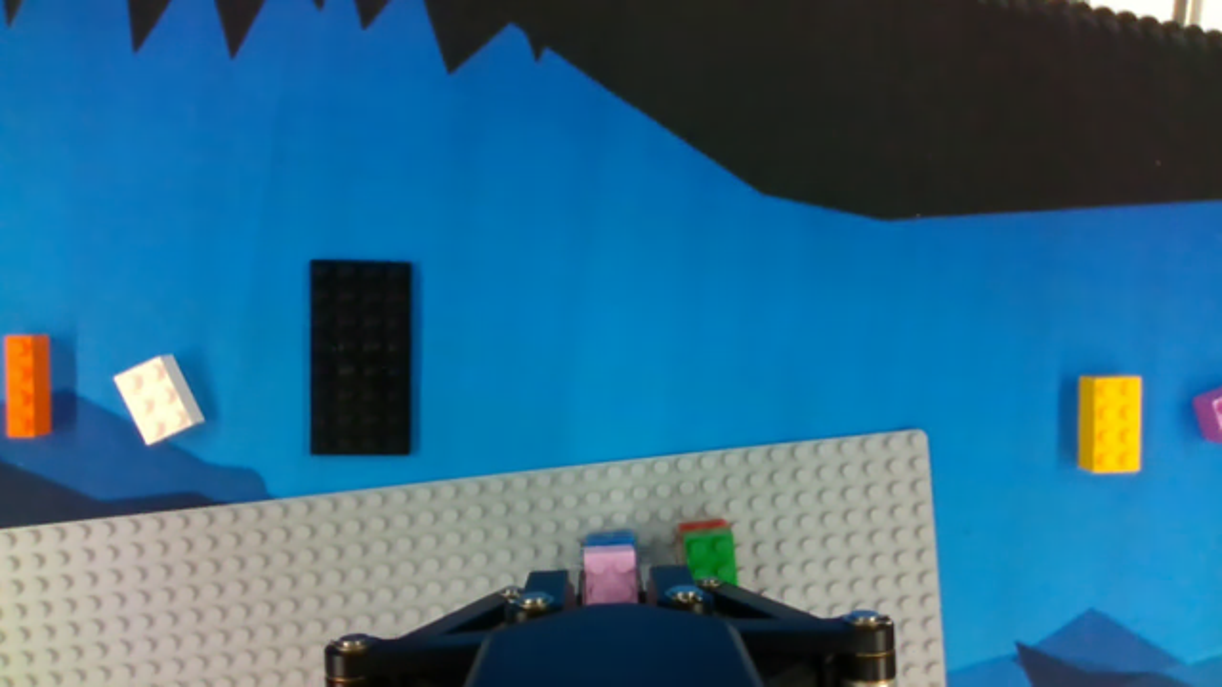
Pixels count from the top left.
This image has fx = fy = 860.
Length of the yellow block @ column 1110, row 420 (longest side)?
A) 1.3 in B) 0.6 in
A
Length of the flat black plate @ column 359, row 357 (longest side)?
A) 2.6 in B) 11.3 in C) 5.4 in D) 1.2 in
A
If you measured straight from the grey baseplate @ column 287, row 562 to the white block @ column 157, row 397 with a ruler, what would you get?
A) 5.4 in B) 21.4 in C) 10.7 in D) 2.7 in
D
